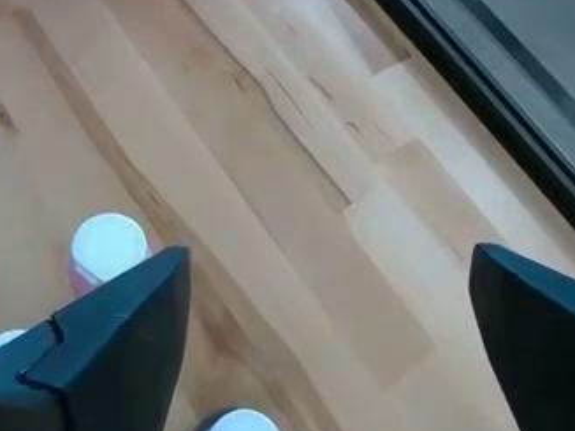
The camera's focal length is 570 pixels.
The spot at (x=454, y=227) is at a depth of 367 millimetres.
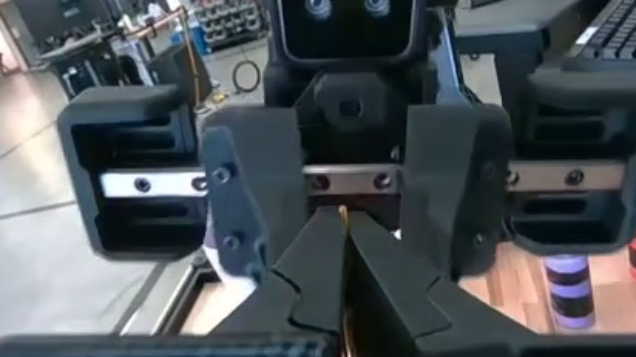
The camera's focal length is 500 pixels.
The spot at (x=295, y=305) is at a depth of 67 millimetres.
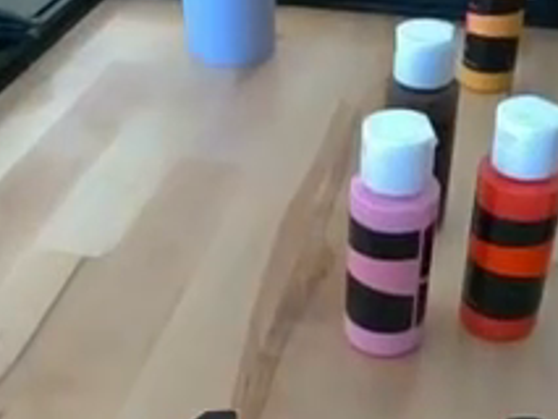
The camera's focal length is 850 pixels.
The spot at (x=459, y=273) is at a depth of 395 millimetres.
